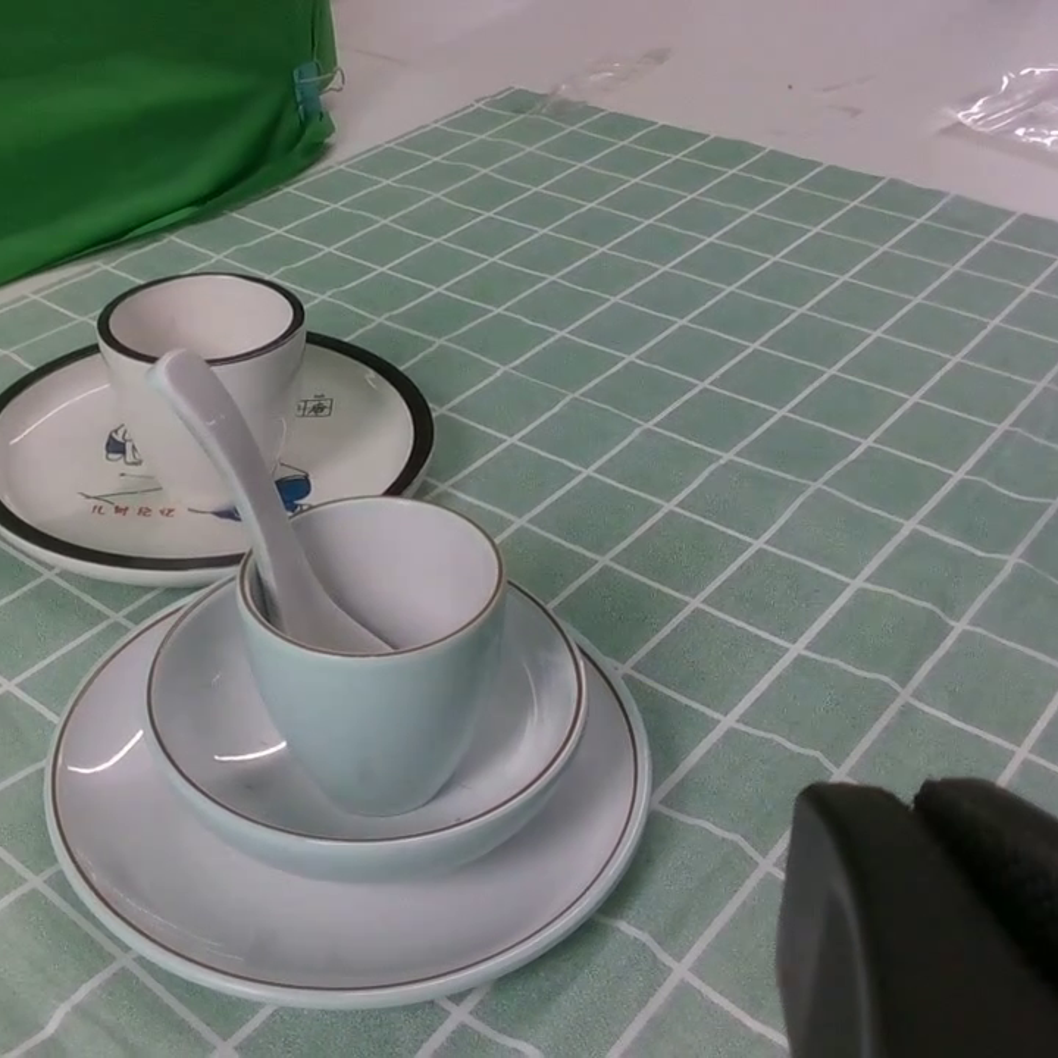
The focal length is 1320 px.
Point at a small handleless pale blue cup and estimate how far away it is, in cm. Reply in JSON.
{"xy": [372, 714], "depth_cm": 34.7}
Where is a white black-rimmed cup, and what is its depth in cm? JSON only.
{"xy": [216, 313], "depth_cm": 51.8}
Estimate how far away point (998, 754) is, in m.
0.427
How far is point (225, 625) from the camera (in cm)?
41.9
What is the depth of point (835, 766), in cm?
42.3
